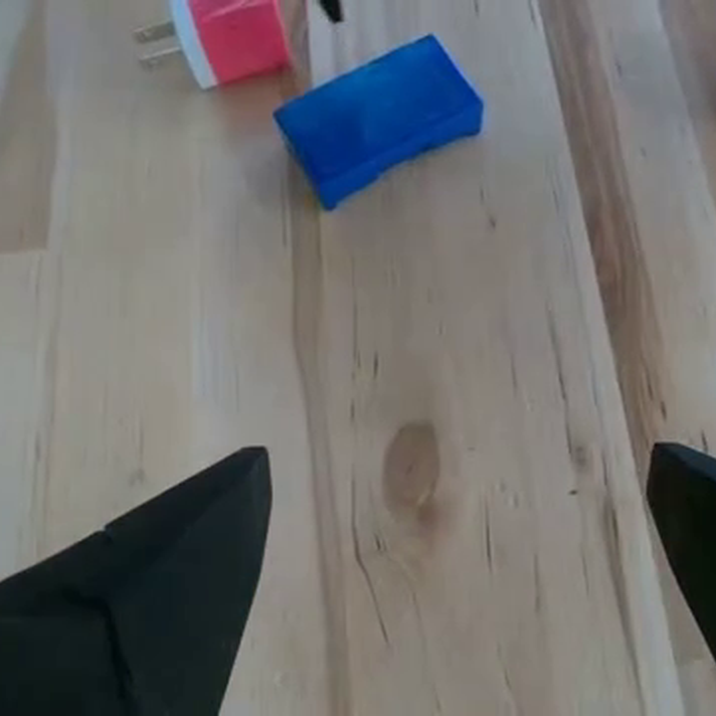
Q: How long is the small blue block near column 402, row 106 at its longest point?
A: The span of the small blue block near column 402, row 106 along its longest direction is 0.061 m.
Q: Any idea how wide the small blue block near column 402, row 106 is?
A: A grasp on the small blue block near column 402, row 106 requires a jaw opening of about 0.034 m.
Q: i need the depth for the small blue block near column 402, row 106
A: The small blue block near column 402, row 106 sits 0.212 m from the camera.
